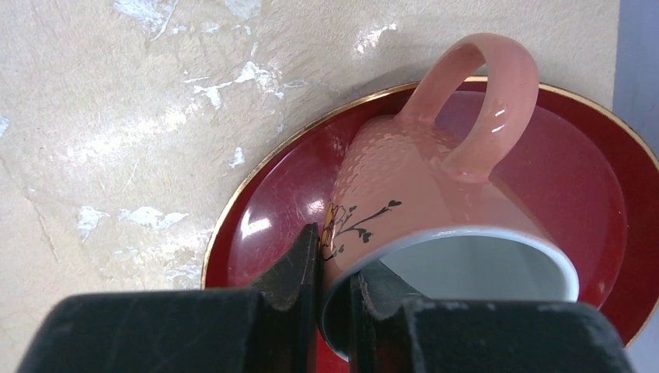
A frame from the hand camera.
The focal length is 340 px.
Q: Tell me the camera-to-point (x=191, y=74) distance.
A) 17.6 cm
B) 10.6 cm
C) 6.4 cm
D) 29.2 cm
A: A
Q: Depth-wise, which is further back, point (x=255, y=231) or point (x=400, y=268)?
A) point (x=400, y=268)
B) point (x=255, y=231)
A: B
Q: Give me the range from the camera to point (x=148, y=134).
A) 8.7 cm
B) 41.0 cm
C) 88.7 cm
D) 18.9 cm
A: D
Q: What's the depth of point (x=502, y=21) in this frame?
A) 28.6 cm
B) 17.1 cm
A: B
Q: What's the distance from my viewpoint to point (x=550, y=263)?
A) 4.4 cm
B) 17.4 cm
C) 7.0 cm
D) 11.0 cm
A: D
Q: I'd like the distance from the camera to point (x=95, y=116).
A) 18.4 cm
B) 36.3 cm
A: A
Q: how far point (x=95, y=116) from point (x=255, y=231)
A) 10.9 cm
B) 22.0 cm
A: A
